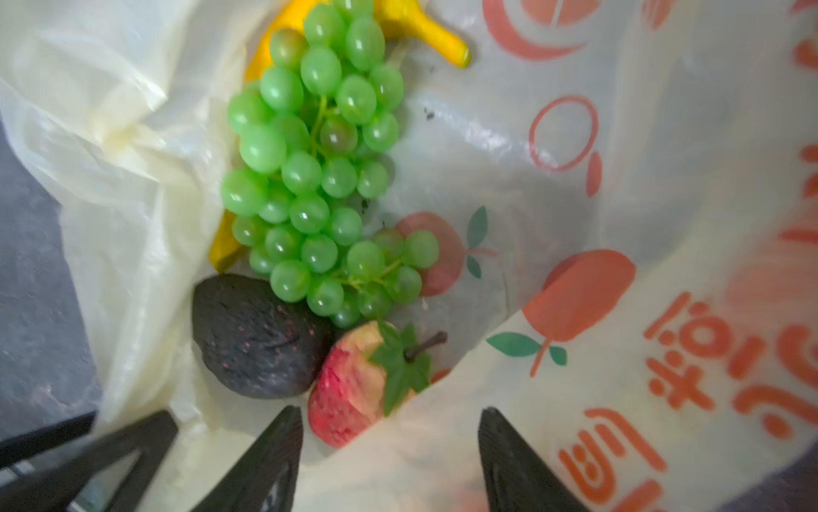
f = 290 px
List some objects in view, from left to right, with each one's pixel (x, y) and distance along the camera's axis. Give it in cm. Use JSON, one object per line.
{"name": "dark avocado", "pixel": [257, 344], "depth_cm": 13.4}
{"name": "green grape bunch", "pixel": [312, 133], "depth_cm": 13.8}
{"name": "red strawberry", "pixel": [375, 368], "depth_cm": 12.5}
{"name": "yellow banana", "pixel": [397, 18], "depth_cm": 14.3}

